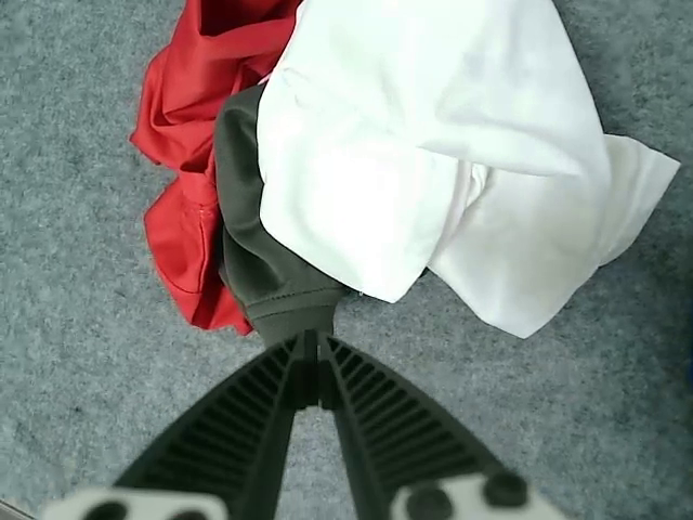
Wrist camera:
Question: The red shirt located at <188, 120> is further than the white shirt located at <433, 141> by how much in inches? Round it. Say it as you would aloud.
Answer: four inches

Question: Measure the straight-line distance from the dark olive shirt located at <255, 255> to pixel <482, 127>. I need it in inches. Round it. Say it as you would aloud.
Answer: five inches

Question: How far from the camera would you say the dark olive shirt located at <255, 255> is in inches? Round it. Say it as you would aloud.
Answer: nine inches

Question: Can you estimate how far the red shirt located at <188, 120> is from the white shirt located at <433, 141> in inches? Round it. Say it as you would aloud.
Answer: six inches

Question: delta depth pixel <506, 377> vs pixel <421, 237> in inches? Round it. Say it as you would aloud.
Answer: three inches

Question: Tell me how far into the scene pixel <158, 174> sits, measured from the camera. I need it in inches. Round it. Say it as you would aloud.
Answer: twelve inches

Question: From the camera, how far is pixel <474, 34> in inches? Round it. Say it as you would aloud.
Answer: seven inches

